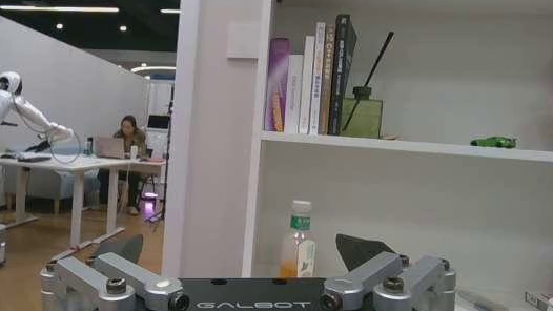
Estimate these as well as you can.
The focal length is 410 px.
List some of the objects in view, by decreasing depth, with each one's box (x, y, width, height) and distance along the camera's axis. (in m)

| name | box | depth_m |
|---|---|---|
| laptop | [95, 137, 30, 22] | 4.610 |
| book | [265, 38, 25, 94] | 0.890 |
| book | [284, 55, 20, 78] | 0.888 |
| book | [299, 36, 16, 98] | 0.876 |
| book | [319, 24, 16, 110] | 0.870 |
| book | [309, 22, 17, 114] | 0.866 |
| book | [329, 14, 28, 122] | 0.860 |
| plastic drink bottle | [280, 200, 35, 78] | 0.835 |
| green toy car | [471, 137, 46, 12] | 0.823 |

